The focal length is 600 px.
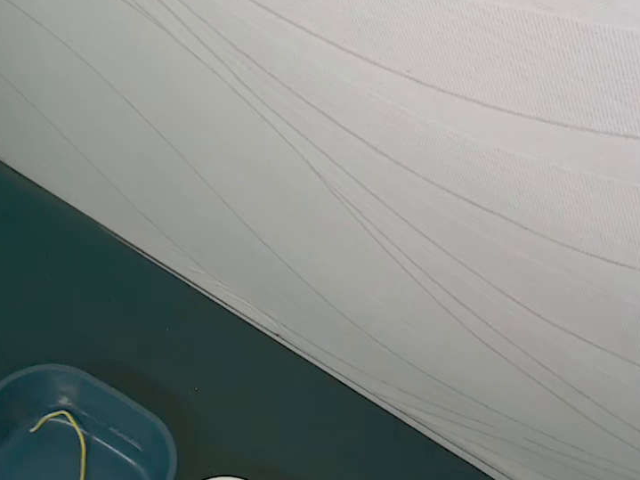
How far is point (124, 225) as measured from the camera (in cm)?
74.1

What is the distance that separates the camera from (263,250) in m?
0.658

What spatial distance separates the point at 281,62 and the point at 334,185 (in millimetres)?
115

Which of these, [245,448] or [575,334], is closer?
[575,334]

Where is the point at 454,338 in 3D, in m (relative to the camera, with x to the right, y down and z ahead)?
(0.140, 0.096, 0.605)

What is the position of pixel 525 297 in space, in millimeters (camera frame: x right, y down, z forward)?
(191, 51, 543)

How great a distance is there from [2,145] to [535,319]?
65.8cm

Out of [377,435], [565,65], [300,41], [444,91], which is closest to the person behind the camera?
[565,65]

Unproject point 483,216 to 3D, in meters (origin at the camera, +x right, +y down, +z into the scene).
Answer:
(0.145, -0.018, 0.521)

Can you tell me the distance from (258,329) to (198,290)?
0.089 metres

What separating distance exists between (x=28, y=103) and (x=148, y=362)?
0.315 metres

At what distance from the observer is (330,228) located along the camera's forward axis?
0.600 meters

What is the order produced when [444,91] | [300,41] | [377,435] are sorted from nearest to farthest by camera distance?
[444,91] → [300,41] → [377,435]

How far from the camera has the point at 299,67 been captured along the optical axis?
527 millimetres

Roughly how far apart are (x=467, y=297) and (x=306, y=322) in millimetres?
199

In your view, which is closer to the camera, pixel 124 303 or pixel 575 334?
pixel 575 334

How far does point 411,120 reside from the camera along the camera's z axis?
1.659 feet

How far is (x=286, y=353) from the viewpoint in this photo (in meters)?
0.688

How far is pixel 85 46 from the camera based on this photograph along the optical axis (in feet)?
2.043

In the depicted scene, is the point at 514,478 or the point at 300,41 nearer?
the point at 300,41

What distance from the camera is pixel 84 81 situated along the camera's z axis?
0.648 metres

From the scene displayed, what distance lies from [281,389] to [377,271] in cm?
16.7

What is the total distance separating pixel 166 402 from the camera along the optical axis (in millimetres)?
603
